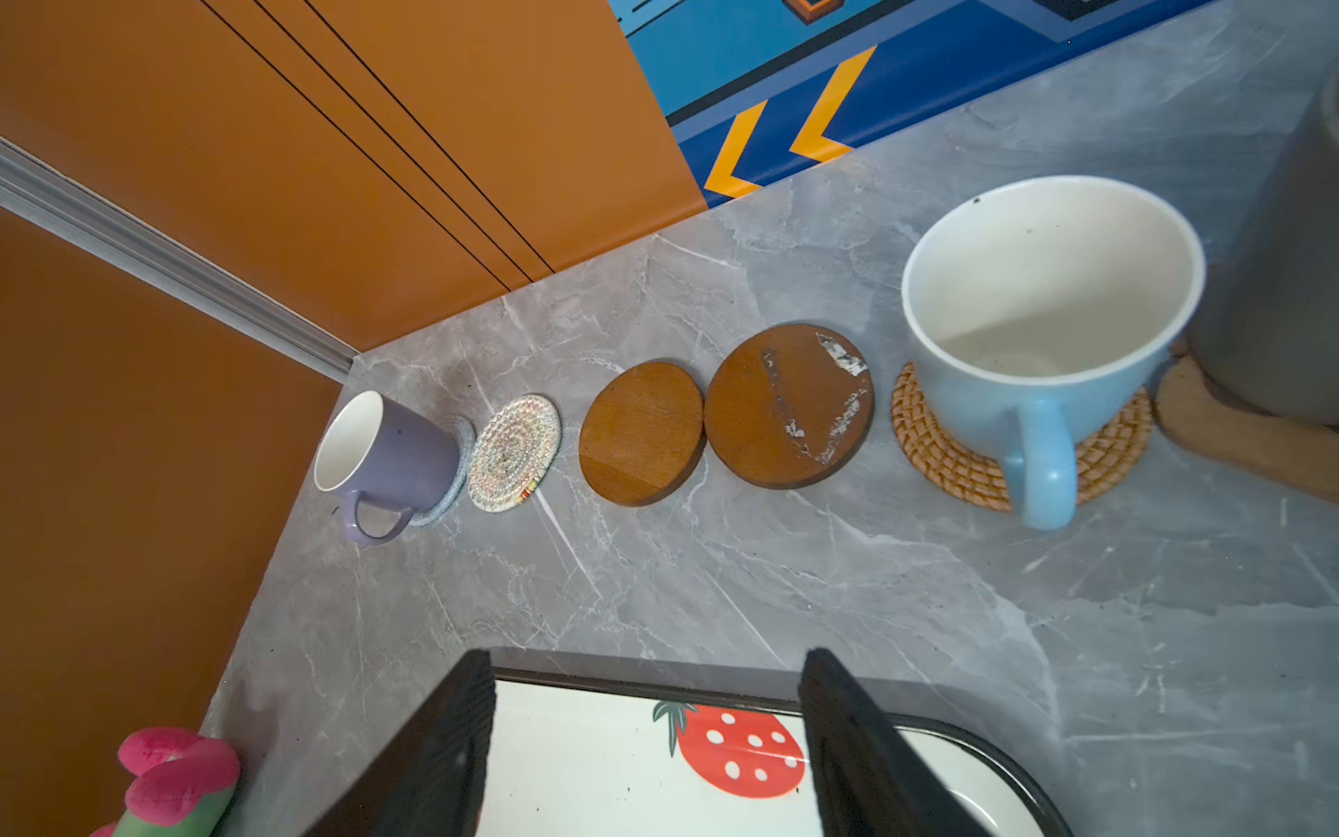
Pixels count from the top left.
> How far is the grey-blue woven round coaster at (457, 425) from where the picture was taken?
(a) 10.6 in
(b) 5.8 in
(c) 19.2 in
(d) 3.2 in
c
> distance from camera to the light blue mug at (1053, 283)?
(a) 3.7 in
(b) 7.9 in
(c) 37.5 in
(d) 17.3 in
b
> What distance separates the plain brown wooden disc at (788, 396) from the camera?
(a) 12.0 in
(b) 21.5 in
a
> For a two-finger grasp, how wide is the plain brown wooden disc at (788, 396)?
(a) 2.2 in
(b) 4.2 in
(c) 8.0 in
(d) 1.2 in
b
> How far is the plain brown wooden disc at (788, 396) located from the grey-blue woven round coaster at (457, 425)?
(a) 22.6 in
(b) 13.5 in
b
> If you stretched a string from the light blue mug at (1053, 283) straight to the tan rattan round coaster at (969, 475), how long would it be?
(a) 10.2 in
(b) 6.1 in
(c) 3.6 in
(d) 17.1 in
c
